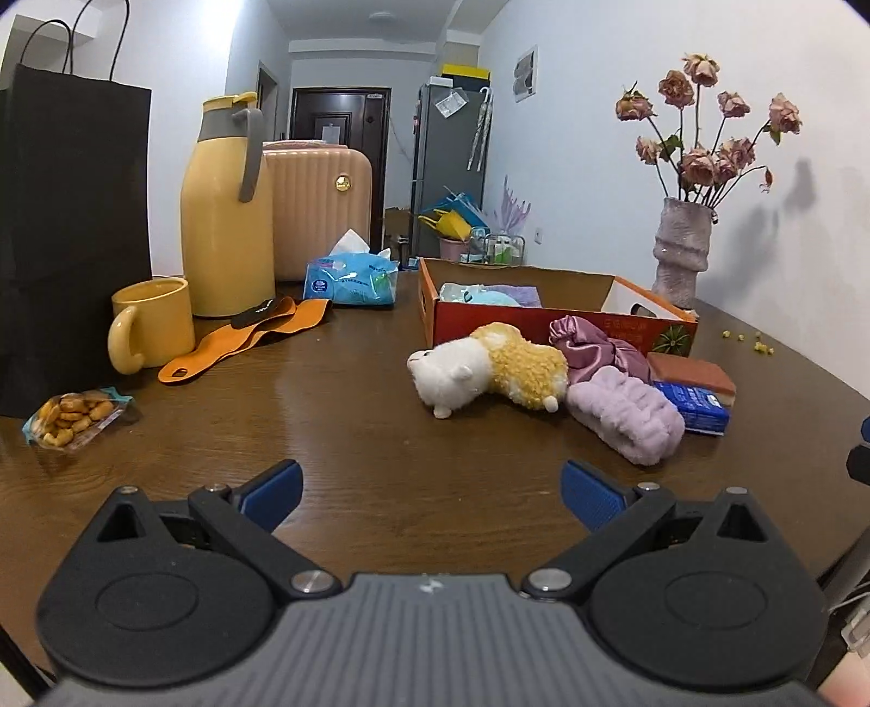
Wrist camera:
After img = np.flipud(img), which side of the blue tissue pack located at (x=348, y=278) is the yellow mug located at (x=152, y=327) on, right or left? left
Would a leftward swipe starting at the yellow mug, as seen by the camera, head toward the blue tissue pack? no
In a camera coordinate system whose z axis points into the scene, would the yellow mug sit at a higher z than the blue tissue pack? no
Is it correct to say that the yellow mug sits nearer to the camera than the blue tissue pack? yes
